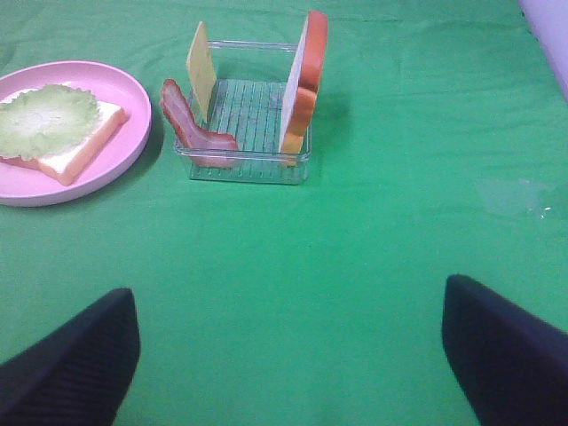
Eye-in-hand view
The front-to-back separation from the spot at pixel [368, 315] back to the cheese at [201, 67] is 5.6 inches.
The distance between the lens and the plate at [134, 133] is 19.2 inches.
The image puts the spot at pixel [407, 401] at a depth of 13.0 inches.
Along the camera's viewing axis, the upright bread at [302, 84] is 14.9 inches out.
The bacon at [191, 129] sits 17.7 inches from the camera.
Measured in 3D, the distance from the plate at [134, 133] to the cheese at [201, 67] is 4.3 inches.
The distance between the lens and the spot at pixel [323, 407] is 12.8 inches.
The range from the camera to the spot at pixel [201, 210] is 17.2 inches.
